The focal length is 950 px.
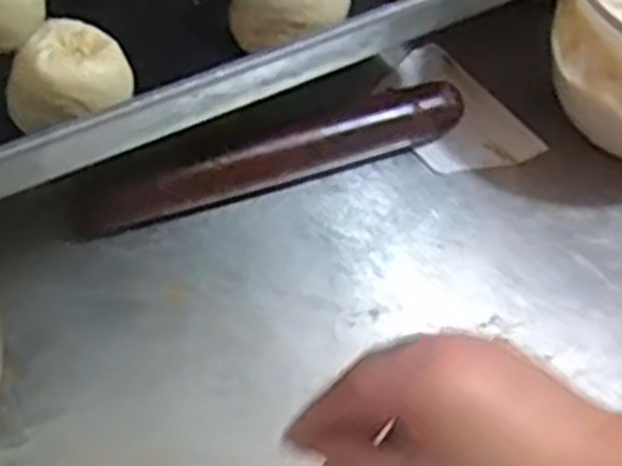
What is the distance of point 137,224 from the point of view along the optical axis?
59.8cm

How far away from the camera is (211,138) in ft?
2.073

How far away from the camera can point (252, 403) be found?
0.531 metres

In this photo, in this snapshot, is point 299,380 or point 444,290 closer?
point 299,380

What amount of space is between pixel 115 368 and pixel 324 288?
141 mm

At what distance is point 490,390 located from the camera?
14.64 inches

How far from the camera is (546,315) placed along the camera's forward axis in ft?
1.997

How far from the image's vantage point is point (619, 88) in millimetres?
632

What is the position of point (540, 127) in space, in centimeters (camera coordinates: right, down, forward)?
(16.1, -7.4, 71.0)

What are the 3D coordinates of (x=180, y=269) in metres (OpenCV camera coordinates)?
(-0.081, 0.023, 0.582)

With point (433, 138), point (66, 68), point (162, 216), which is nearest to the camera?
point (66, 68)

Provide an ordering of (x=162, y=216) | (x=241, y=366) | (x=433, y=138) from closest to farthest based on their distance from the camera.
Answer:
1. (x=241, y=366)
2. (x=162, y=216)
3. (x=433, y=138)

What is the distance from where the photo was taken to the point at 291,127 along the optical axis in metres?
0.648

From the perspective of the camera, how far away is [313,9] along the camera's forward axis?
0.541 metres

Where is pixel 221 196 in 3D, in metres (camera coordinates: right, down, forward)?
(-0.059, -0.024, 0.623)

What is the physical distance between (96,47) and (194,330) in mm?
173

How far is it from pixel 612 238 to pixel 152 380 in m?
0.324

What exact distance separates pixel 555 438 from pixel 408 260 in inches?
10.17

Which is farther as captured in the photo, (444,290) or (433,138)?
(433,138)

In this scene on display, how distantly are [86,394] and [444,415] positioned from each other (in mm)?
235

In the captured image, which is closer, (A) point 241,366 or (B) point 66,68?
(B) point 66,68

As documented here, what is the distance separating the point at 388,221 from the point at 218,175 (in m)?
0.116

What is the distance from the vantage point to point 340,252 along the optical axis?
0.612 m
